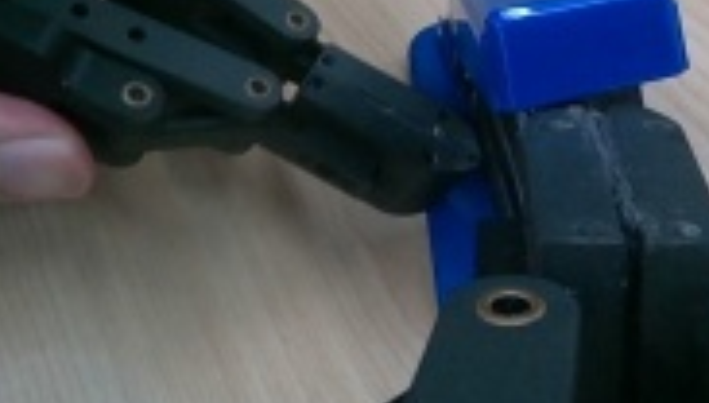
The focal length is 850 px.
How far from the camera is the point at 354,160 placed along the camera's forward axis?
0.570 feet

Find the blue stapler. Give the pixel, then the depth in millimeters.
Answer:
[563, 32], 138 millimeters

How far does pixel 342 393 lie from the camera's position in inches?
7.38

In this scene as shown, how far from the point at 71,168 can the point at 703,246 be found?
0.116 meters

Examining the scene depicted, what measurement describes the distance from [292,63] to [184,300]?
6.7 centimetres

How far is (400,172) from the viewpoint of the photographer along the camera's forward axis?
174mm

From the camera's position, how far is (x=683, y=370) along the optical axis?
7.5 cm

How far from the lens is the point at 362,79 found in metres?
0.174

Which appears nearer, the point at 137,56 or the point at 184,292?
the point at 137,56

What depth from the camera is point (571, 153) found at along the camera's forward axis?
9.0 centimetres

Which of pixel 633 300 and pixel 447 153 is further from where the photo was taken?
pixel 447 153

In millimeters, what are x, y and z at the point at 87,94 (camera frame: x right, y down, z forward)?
(-44, -18, 152)

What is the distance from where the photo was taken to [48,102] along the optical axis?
0.157 metres

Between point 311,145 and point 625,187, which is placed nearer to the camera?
point 625,187

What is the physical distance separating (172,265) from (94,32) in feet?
0.251

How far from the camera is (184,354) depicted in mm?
202

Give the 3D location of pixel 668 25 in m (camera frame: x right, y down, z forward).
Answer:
(0.054, -0.030, 0.137)

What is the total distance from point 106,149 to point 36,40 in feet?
0.076
